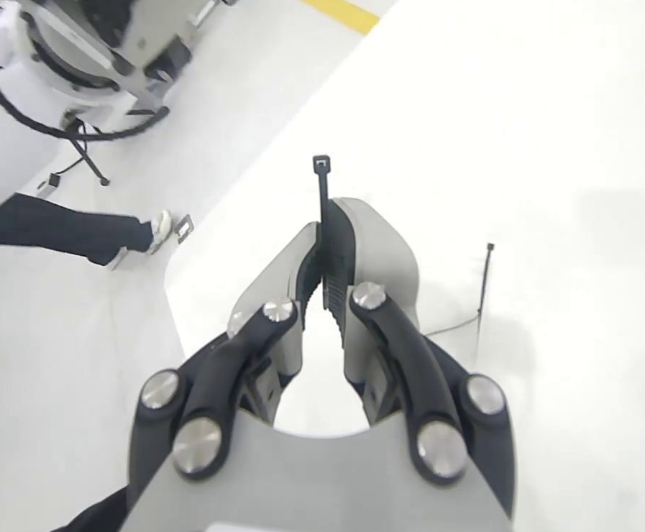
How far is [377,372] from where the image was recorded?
8.4 cm

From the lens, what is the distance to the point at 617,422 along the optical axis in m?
0.218

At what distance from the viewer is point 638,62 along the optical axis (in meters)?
0.237

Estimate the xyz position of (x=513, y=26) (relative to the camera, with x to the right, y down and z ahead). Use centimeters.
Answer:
(19.7, -24.6, 29.5)

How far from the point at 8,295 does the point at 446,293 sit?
11.126 feet

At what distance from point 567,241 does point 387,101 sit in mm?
236

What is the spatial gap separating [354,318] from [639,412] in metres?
0.239

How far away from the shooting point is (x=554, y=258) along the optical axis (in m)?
0.247

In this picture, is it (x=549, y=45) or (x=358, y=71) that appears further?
(x=358, y=71)

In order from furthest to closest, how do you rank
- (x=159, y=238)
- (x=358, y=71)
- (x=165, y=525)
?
(x=159, y=238)
(x=358, y=71)
(x=165, y=525)

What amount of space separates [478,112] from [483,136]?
0.030 m

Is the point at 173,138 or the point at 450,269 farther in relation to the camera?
the point at 173,138

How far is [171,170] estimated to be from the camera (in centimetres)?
181.6

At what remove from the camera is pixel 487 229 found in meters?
0.275

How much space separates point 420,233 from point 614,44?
22.8 centimetres

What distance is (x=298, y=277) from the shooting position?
0.098 meters

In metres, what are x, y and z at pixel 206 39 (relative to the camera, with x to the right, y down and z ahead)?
(-0.784, -1.527, 1.936)

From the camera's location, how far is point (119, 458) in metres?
1.524

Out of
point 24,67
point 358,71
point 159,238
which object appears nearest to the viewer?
point 24,67

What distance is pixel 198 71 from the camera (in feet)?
6.239

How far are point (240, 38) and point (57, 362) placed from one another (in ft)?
7.179

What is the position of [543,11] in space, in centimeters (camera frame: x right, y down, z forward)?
(21.9, -25.2, 28.3)

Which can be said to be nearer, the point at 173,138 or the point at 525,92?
the point at 525,92
